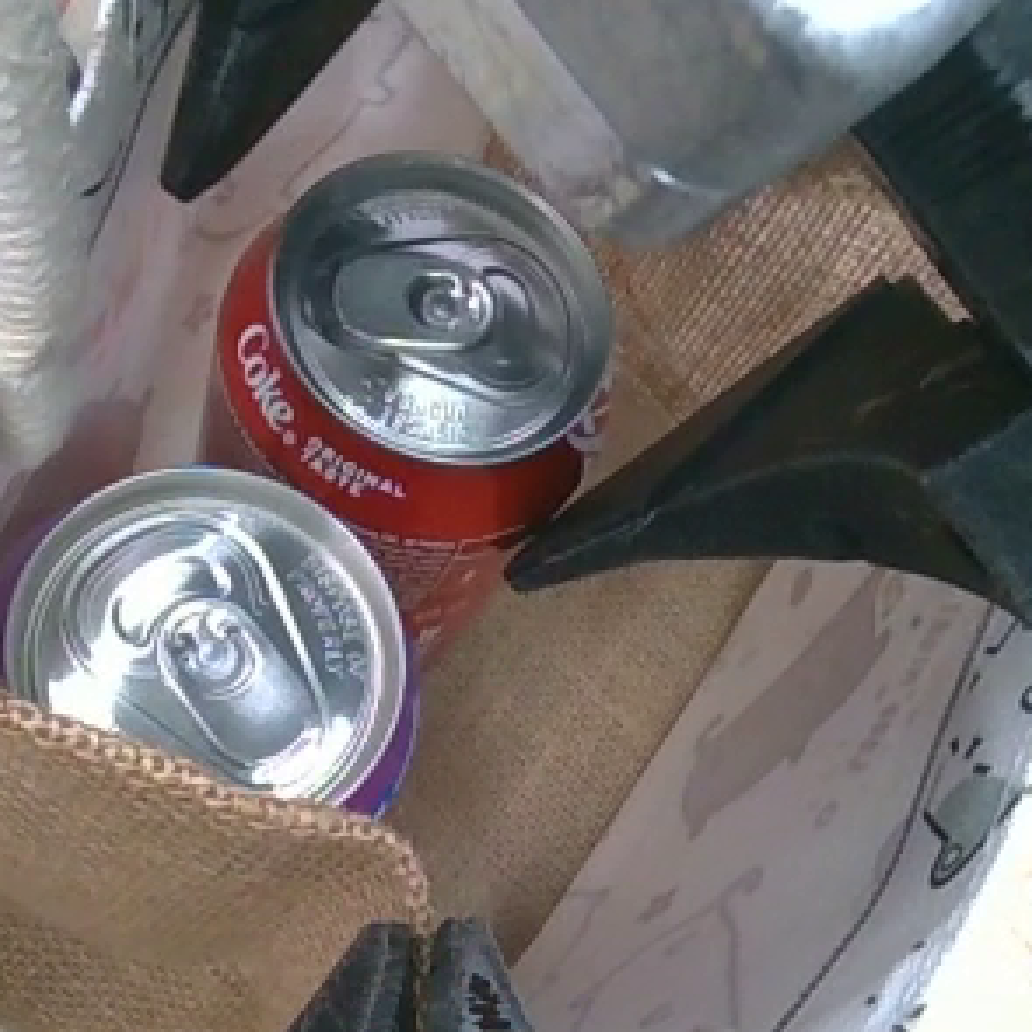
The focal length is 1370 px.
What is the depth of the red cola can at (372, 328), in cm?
20.7
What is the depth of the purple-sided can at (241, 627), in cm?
18.6
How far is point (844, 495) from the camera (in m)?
0.159
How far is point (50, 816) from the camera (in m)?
0.157
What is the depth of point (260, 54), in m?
0.176
